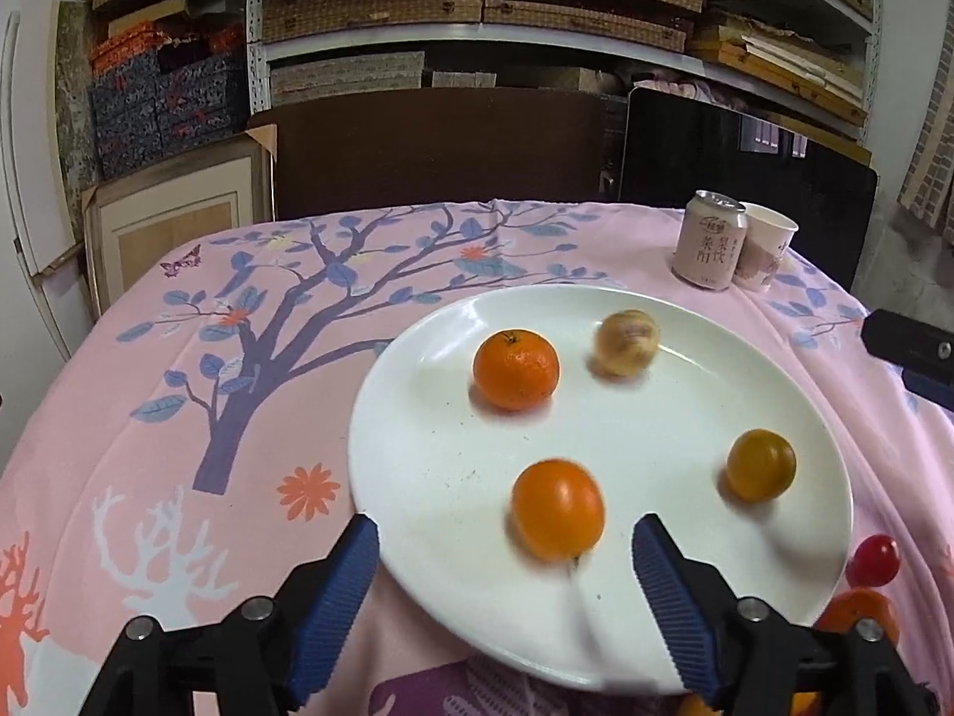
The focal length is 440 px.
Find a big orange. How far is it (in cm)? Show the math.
Pixel: (516, 365)
Endpoints: (473, 370), (559, 370)
Size in the image = 559 - 473 = 86 px
Physical size ≈ 4.5 cm
Depth = focal length * physical size / size in the image = 440 * 4.5 / 86 = 23.0 cm
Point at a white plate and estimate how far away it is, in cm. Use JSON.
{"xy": [433, 464], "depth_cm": 20.7}
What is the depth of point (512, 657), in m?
0.118
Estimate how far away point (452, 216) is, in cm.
46.2
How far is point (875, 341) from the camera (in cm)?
11.7
